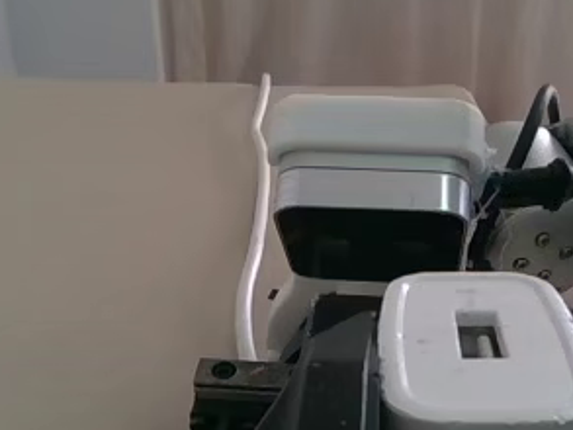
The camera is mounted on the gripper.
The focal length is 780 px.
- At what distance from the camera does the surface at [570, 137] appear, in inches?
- approximately 10.6 in
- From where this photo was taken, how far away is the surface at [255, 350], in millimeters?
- approximately 303 mm
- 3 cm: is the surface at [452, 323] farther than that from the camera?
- yes
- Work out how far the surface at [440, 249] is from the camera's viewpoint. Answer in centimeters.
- approximately 17.9 cm
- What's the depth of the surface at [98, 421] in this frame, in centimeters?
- approximately 26.5 cm
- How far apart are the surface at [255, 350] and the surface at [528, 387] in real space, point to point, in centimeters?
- approximately 23.7 cm
